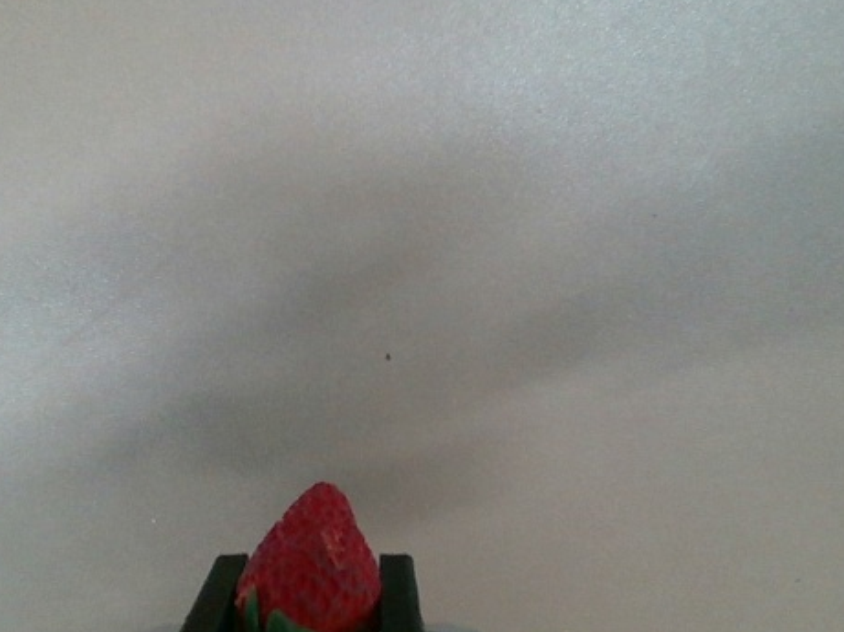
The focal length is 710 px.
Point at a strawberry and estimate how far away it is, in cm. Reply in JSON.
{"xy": [308, 585], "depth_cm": 13.3}
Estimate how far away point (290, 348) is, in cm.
25.1
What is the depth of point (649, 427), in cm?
24.1
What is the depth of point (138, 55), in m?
0.232
